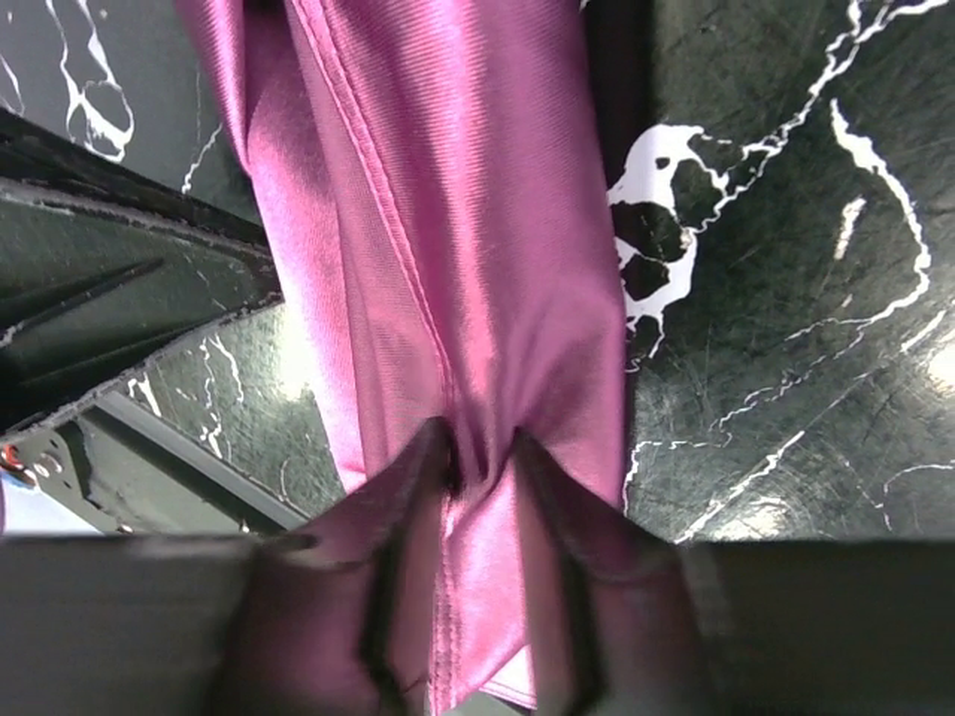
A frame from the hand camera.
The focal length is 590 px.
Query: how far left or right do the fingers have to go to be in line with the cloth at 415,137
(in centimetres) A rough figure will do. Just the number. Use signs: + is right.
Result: -1
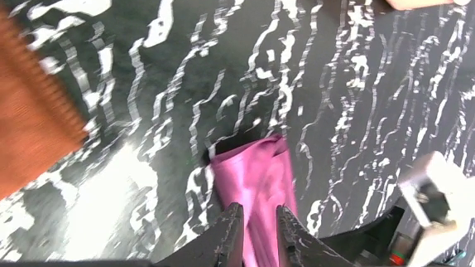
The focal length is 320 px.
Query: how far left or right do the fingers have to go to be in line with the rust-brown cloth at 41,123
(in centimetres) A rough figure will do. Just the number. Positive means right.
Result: -14
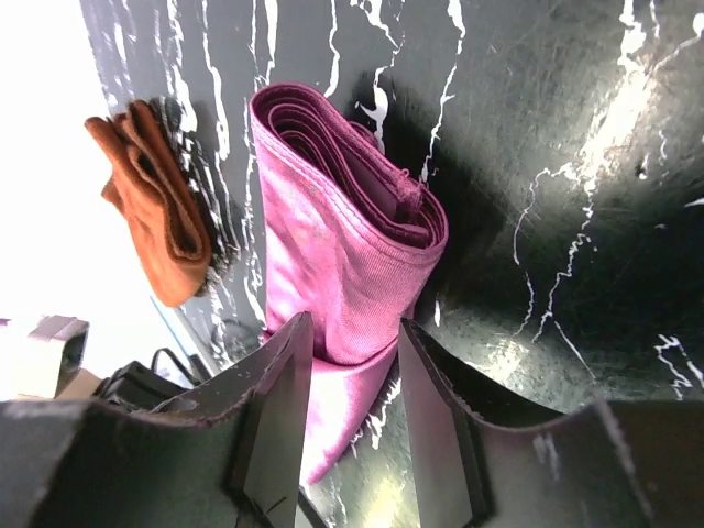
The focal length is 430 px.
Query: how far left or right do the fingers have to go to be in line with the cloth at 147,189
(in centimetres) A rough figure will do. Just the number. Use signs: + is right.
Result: -15
